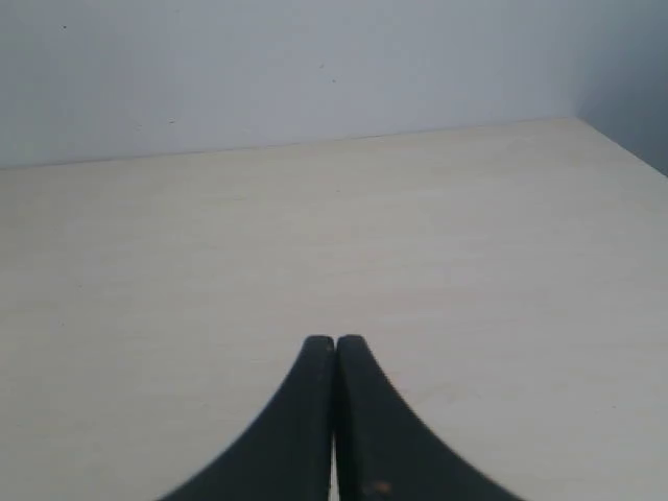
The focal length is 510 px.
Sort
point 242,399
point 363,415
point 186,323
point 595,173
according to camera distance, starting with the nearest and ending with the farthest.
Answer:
point 363,415, point 242,399, point 186,323, point 595,173

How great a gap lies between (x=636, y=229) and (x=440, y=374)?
0.863 ft

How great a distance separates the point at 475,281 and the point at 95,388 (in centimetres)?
29.2

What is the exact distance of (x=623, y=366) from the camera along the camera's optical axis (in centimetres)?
34.1

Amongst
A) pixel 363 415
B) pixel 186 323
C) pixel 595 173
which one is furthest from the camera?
pixel 595 173

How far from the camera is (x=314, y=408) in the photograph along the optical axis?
85 millimetres

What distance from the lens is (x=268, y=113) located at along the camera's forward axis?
25.21 inches

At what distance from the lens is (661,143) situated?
2.425 ft

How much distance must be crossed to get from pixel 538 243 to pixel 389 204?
0.15 m

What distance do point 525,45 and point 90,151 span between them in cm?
54.8

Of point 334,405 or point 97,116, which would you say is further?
point 97,116

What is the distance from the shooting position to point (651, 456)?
28.8cm

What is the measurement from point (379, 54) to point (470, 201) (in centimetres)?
21.4

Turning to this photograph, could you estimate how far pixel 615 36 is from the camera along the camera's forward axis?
63.0cm

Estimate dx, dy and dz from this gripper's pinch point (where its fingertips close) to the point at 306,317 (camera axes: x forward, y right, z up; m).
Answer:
(0.274, -0.020, -0.035)

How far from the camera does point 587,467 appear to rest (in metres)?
0.28

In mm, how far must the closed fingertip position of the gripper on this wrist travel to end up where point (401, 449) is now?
48

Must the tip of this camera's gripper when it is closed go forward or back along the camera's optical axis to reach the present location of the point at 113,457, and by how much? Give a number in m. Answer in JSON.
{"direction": "forward", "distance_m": 0.183}

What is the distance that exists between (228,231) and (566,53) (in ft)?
1.52

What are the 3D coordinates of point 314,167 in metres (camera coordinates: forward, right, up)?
(0.610, -0.021, 0.075)

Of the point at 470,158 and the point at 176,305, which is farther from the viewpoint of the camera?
the point at 470,158

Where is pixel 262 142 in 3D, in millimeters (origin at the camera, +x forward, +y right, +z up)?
(663, -90, 114)

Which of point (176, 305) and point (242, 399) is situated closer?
point (242, 399)

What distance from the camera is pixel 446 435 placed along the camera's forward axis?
304 millimetres

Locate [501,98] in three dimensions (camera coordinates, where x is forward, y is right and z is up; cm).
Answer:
(66.4, 21.7, 16.9)

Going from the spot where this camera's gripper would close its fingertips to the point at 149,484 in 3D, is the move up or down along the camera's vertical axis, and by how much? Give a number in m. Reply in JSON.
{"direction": "down", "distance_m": 0.110}

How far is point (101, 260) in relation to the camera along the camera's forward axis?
468mm
